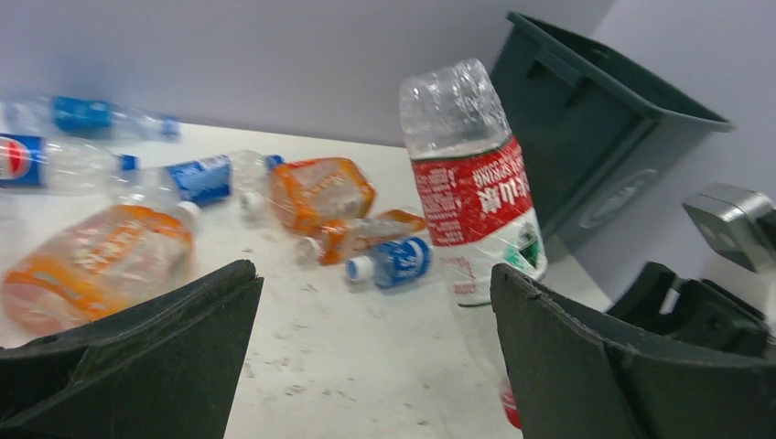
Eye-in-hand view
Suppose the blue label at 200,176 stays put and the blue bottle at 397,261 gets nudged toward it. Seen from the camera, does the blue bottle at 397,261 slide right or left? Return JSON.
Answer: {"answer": "left"}
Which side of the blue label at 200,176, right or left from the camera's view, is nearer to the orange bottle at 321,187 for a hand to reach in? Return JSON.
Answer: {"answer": "right"}
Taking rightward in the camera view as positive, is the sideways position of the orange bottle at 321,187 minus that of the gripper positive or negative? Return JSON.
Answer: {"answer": "negative"}
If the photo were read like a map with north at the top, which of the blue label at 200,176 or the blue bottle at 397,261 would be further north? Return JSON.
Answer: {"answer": "the blue label"}
